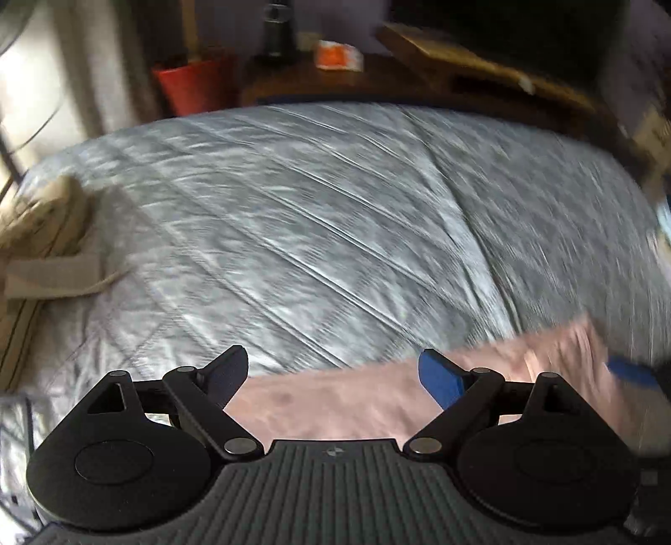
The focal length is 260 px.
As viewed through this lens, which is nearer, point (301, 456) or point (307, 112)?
point (301, 456)

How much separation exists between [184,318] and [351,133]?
0.292 meters

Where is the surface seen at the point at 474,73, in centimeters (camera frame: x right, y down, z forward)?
(42.4, -61.1, 62.9)

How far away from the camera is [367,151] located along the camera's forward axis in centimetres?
32.0

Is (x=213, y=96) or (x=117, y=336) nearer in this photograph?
(x=117, y=336)

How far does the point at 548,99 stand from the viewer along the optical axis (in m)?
0.656

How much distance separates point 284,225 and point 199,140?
0.202m

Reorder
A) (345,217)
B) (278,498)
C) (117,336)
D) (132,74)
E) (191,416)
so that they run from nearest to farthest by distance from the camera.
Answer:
(278,498), (191,416), (117,336), (345,217), (132,74)

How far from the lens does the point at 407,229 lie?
10.29 inches

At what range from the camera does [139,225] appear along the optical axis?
0.815ft

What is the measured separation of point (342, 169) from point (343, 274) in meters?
0.133

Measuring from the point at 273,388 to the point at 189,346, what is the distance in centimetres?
7.1

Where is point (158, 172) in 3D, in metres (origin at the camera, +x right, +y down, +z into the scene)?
(-0.211, -0.128, 0.290)

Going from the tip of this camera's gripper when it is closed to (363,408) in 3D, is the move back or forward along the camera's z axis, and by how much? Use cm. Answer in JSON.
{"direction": "forward", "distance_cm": 4.8}

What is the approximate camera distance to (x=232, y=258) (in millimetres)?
233

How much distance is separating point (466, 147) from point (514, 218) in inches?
5.35

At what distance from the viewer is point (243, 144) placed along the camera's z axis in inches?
12.51

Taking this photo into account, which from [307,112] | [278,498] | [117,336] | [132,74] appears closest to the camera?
[278,498]

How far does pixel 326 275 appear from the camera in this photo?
23.0 centimetres

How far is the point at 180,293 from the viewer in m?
0.213

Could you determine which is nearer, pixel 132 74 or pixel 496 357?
pixel 496 357

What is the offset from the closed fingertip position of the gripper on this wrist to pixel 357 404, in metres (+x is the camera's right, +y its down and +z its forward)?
(0.017, 0.049, 0.049)

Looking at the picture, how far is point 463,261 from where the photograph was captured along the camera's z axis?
248 millimetres

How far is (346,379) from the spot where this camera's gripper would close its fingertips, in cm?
6.8

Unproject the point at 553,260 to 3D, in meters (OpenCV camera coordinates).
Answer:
(0.252, -0.020, 0.261)

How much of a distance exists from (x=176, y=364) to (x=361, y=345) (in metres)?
0.136

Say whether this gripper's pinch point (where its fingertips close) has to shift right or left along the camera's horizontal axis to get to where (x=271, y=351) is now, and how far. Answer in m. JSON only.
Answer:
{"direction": "left", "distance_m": 0.043}
